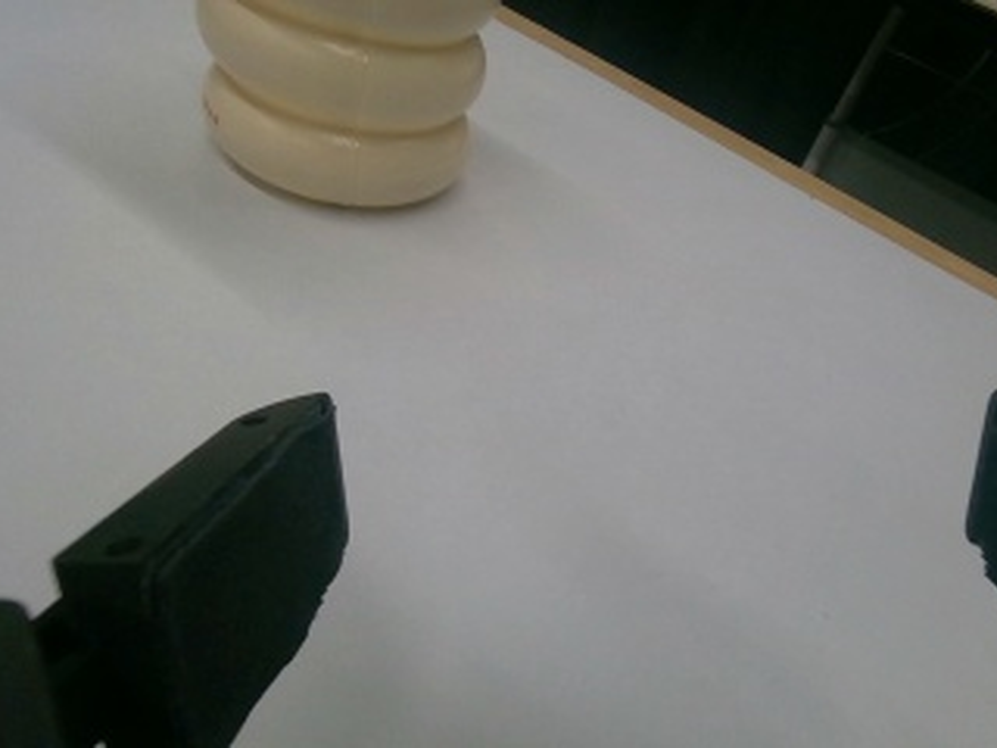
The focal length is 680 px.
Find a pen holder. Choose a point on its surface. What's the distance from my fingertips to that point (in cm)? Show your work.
Where the fingertips would meet: pixel (650, 413), depth ≈ 11.2 cm
Pen holder: pixel (344, 85), depth ≈ 22.9 cm
Forward = object depth - fingertip depth = 22.9 - 11.2 = 11.7 cm
Right of the fingertips ≈ -9.5 cm
Down from the fingertips ≈ -10.4 cm
Distance = √(forward² + right² + down²) = √(11.7² + (-9.5)² + (-10.4)²) = 18.3 cm
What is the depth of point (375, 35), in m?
0.22
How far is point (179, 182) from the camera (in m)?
0.25
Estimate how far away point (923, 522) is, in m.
0.24
